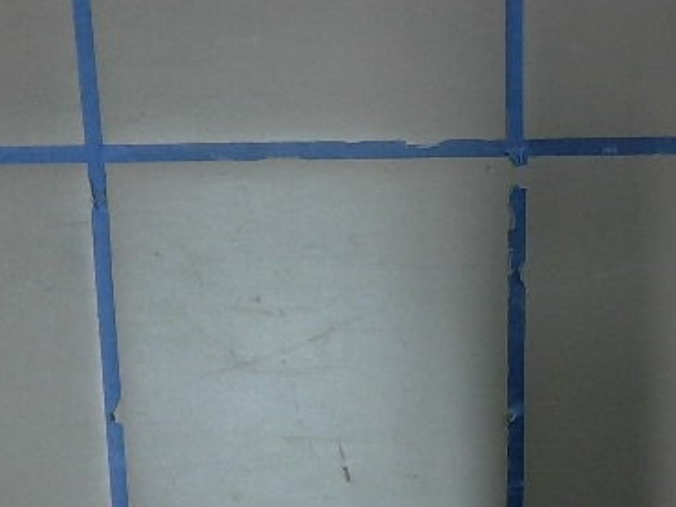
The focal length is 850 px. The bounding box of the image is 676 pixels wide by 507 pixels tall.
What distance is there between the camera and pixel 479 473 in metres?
0.51

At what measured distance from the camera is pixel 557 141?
479mm

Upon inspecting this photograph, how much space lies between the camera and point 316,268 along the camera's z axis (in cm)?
50.1

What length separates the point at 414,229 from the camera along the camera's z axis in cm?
49.3

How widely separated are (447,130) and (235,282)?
5.98 inches

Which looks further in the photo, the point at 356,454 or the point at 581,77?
the point at 356,454

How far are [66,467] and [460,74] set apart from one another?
0.33 m

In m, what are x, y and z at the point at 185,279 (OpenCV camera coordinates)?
(-0.088, 0.015, 0.509)

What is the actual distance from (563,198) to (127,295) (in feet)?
0.86

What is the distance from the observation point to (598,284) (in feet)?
1.60

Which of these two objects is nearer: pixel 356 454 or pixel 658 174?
pixel 658 174

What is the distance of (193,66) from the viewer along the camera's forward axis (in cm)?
49.4

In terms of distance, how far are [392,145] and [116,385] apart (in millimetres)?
218

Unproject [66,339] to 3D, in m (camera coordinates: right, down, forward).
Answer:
(-0.160, 0.052, 0.519)

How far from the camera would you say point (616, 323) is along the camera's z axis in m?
0.49

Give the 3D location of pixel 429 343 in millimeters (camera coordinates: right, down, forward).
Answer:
(54, 53, 500)

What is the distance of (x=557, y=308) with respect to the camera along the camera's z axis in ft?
1.61

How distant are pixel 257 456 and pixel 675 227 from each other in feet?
0.93

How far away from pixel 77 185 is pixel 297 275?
13.5cm

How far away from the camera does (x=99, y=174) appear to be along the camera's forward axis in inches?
19.91
